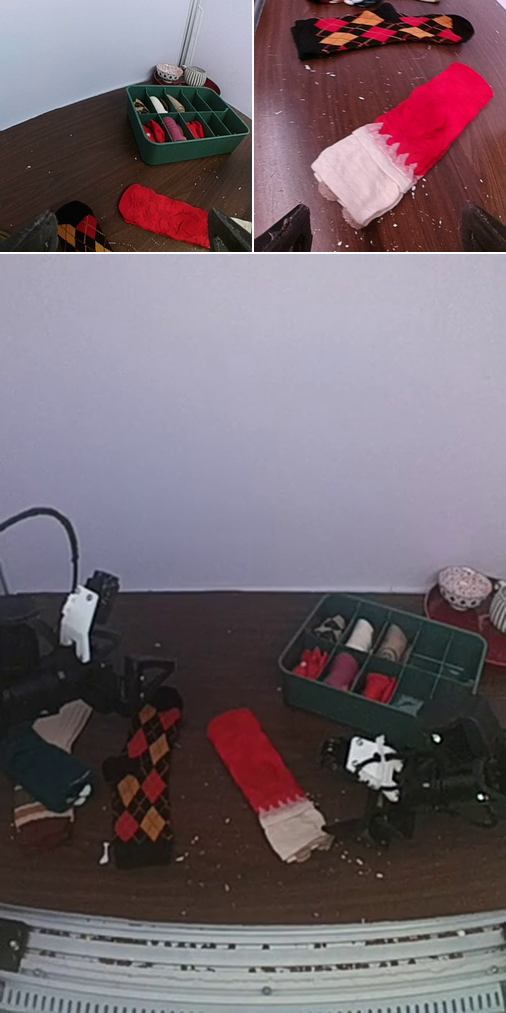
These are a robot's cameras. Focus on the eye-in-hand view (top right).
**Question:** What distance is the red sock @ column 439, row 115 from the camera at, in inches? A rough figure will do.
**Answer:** The red sock @ column 439, row 115 sits about 9 inches away.

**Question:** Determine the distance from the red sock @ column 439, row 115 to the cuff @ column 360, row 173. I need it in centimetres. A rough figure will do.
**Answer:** roughly 12 centimetres

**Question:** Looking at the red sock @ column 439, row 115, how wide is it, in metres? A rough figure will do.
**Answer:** Something like 0.08 metres.

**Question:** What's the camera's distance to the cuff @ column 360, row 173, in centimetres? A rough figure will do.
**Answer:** Close to 18 centimetres.

